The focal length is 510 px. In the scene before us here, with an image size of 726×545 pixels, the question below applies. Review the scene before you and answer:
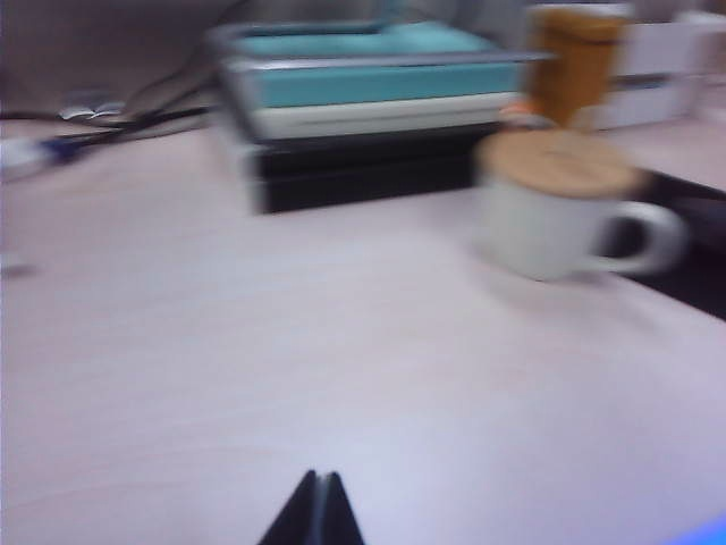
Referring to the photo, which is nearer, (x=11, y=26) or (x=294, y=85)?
(x=294, y=85)

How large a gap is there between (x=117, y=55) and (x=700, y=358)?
2.012ft

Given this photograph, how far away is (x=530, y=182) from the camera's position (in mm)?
321

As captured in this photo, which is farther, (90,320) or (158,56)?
(158,56)

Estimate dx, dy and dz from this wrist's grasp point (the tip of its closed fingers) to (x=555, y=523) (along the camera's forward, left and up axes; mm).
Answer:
(128, -88, -70)

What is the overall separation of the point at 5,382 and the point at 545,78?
547mm

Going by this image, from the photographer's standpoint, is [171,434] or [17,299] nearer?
[171,434]

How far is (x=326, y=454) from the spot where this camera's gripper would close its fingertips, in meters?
0.158

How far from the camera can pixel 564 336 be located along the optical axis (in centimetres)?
32.2

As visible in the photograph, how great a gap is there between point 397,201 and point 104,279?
23.9cm

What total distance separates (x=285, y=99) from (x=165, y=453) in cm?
29.3

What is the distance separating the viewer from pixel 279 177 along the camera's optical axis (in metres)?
0.419

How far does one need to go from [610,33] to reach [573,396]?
39.8cm

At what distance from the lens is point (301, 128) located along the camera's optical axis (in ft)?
1.423

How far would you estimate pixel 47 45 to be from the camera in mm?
539

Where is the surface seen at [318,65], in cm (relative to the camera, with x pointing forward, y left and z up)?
(42.8, 4.5, 17.3)

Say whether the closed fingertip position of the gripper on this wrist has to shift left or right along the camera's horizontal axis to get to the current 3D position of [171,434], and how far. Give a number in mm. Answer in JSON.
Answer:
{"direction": "left", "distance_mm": 88}

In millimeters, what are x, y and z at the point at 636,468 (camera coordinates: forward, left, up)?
(248, -127, -93)

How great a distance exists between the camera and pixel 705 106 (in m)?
0.738

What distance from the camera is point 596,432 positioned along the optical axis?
264 mm

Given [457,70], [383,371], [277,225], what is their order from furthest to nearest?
[457,70]
[277,225]
[383,371]

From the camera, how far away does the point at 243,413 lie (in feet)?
0.857

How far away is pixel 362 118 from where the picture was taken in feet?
1.475

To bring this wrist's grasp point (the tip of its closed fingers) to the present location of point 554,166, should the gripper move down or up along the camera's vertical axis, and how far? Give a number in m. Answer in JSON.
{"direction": "up", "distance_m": 0.107}

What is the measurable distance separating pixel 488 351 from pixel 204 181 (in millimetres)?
302

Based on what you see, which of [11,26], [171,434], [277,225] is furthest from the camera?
[11,26]

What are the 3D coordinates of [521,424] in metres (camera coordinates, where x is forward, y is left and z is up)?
(0.266, -0.076, -0.077)
